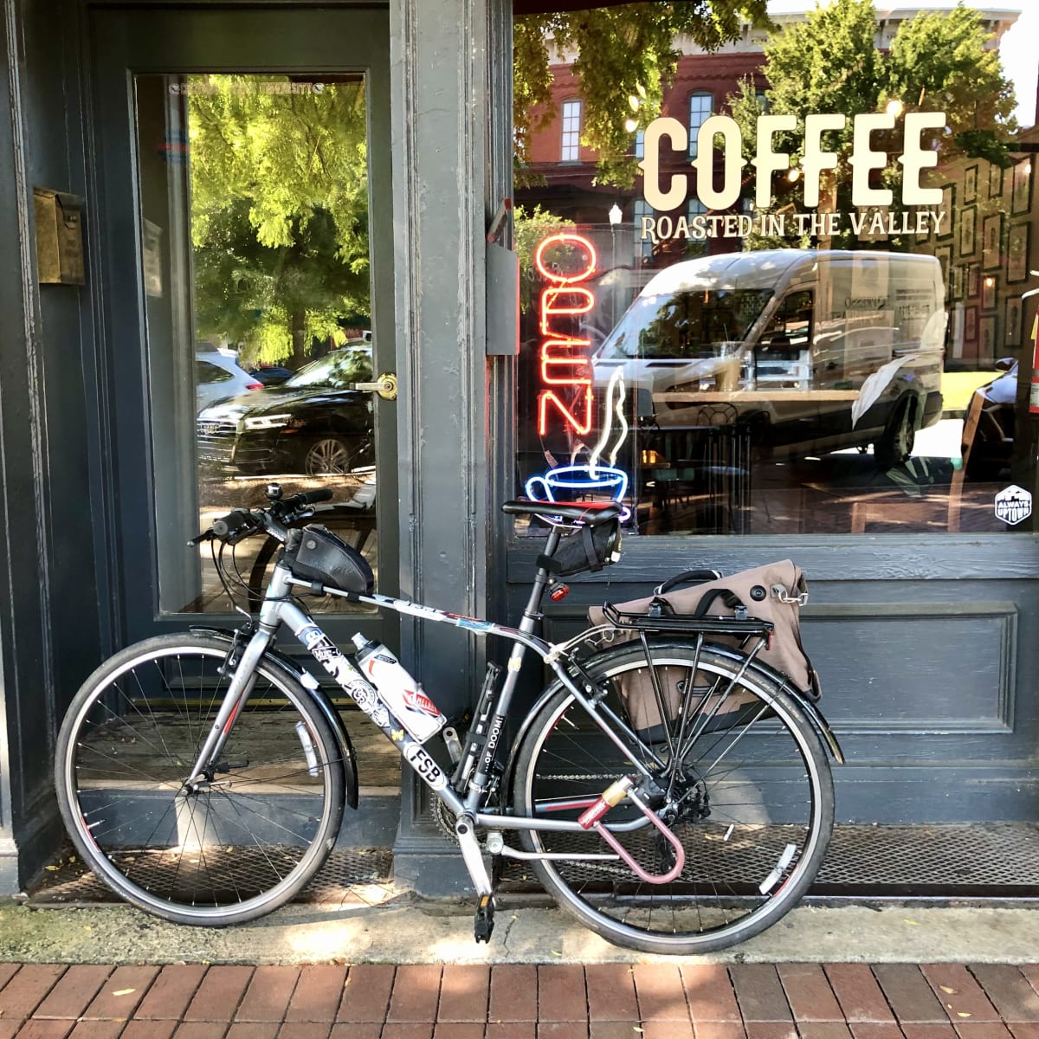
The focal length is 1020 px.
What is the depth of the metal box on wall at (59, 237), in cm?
325.8
